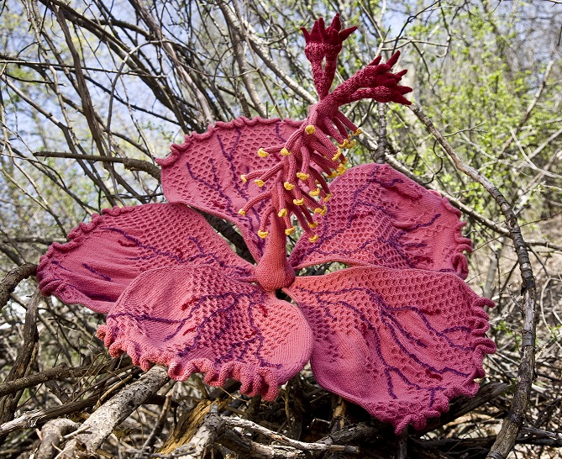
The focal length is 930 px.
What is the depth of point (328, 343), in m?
1.976
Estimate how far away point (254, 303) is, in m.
1.993
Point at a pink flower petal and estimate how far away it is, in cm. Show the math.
Pixel: (209, 329)
Opposite edges: (112, 309), (310, 350)
Span in the image = sqrt((310 - 112)^2 + (350 - 309)^2) = 202 px
Real span ≈ 40.0 cm
Distance from the camera = focal length * real span / span in the image = 930 * 40.0 / 202 = 184.2 cm
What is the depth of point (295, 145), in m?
1.862
